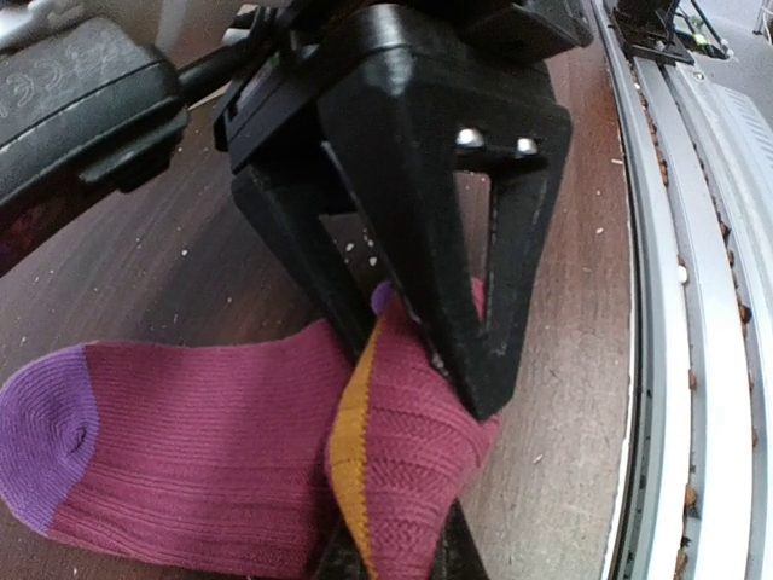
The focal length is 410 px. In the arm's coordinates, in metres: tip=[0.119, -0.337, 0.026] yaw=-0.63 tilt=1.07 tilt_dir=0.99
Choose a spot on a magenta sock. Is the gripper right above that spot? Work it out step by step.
Magenta sock: at (173, 456)
Where the gripper would land: (401, 509)
Gap right in the image: about -0.078 m
Gap up in the image: about 0.014 m
Image right, in the arm's axes = (cos(yaw), sin(yaw)) = (cos(-0.63), sin(-0.63)) = (0.808, -0.589)
Image up, in the arm's axes = (-sin(yaw), cos(yaw)) = (0.589, 0.808)
Move = gap right * image right + gap up * image up = -0.078 * (0.808, -0.589) + 0.014 * (0.589, 0.808) = (-0.055, 0.057) m
Goal = tip + move = (0.119, -0.337) + (-0.055, 0.057) = (0.064, -0.280) m
Distance to move = sqrt((-0.055)^2 + 0.057^2) = 0.079 m
Lined up (within 0.02 m)? 0.079 >= 0.02, so no
